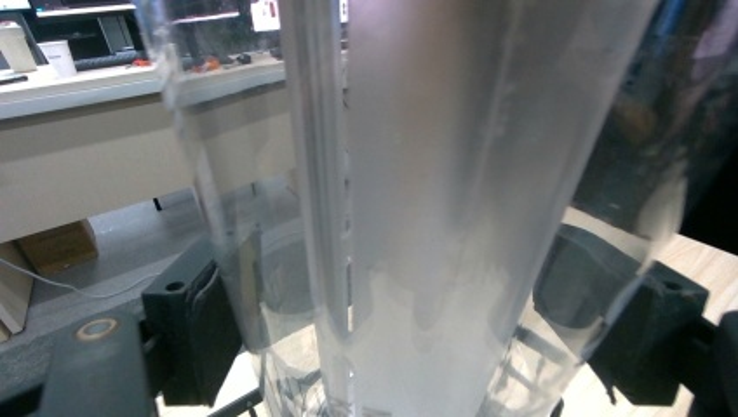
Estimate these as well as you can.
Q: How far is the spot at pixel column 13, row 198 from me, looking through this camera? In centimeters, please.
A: 111.0 centimeters
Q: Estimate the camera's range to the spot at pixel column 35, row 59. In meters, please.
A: 1.291 meters
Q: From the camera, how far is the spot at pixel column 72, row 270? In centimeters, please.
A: 151.0 centimeters
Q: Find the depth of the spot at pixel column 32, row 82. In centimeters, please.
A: 109.1 centimeters
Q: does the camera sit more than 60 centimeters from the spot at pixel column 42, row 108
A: Yep
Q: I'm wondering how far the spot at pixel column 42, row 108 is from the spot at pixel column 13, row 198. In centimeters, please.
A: 30.2 centimeters
